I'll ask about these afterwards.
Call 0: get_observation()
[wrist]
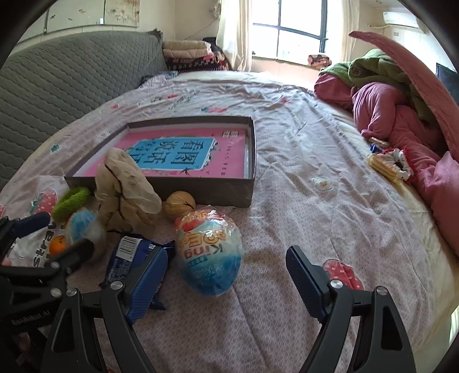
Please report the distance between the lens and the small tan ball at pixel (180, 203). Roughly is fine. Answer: Depth: 7 in.
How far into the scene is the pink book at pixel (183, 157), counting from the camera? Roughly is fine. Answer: It's roughly 10 in from the lens.
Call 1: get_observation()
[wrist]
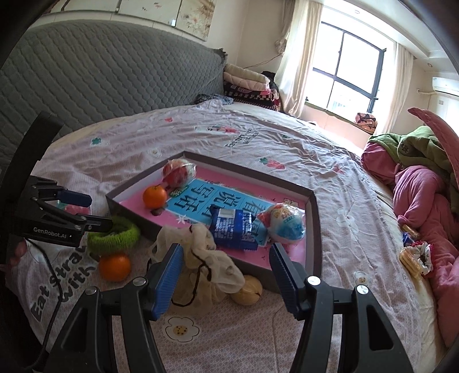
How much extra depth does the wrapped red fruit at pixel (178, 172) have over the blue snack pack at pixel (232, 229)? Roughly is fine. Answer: The wrapped red fruit at pixel (178, 172) is 3 in farther back.
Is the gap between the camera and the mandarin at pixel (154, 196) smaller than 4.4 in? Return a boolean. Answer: False
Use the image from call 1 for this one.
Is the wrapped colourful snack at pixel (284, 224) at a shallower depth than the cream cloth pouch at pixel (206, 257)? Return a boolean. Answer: False
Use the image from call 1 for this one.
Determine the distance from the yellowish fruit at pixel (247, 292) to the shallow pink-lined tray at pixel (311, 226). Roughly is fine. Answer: 7 in
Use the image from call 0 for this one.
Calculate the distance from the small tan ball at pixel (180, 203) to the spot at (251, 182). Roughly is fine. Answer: Estimated: 3 in.
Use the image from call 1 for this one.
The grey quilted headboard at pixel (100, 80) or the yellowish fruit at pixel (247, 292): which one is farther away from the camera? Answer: the grey quilted headboard
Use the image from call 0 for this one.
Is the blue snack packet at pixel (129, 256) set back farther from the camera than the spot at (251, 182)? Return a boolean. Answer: False
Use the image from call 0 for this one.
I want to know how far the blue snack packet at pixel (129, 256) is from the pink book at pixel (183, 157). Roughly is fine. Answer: 7 in or so.
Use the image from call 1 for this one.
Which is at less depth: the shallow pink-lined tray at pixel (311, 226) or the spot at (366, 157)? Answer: The nearer one is the shallow pink-lined tray at pixel (311, 226).
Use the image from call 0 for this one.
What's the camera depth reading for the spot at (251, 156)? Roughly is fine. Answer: The camera is 10 in from the spot at (251, 156).
